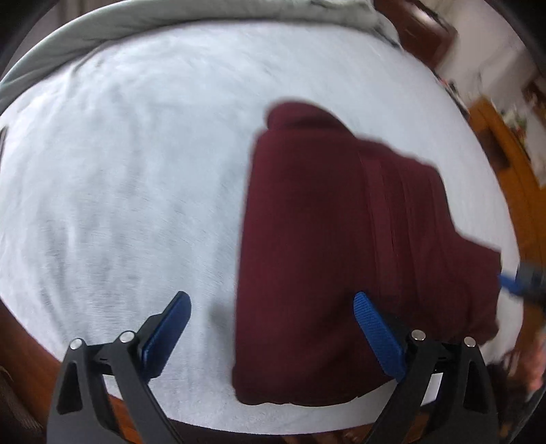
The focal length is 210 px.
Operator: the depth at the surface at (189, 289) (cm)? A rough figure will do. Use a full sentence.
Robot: The distance between the lens and the surface at (189, 289) is 14 cm.
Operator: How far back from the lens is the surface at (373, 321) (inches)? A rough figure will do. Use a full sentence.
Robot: The distance from the camera to the surface at (373, 321) is 3 in.
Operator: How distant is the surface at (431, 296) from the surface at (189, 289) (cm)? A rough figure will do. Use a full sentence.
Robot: The 3D distance between the surface at (189, 289) and the surface at (431, 296) comes to 20 cm.
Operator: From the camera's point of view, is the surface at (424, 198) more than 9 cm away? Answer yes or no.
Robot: Yes.
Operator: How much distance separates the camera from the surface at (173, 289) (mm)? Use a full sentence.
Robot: Seen from the camera, the surface at (173, 289) lies at a depth of 136 mm.
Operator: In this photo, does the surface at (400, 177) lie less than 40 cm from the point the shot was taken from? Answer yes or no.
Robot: Yes.
